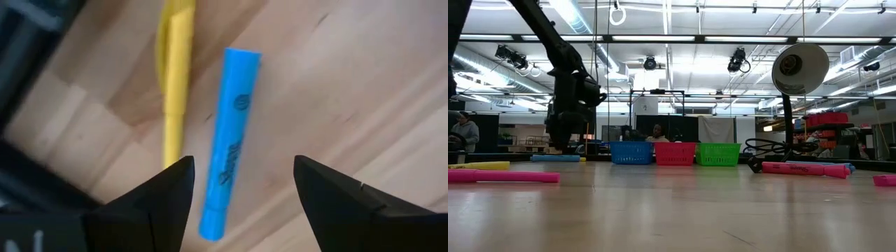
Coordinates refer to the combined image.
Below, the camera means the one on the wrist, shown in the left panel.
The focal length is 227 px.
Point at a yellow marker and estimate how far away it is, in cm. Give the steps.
Pixel: (175, 98)
Endpoints: (159, 82), (189, 85)
Apparent span = sqrt((189 - 159)^2 + (85 - 82)^2) = 30 px
Real span: about 1.7 cm
Distance = focal length * real span / apparent span = 227 * 1.7 / 30 = 12.9 cm
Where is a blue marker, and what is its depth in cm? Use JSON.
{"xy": [229, 140], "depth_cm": 12.1}
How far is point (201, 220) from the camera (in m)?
0.14
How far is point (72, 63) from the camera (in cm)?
12.3
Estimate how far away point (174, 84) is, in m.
0.12
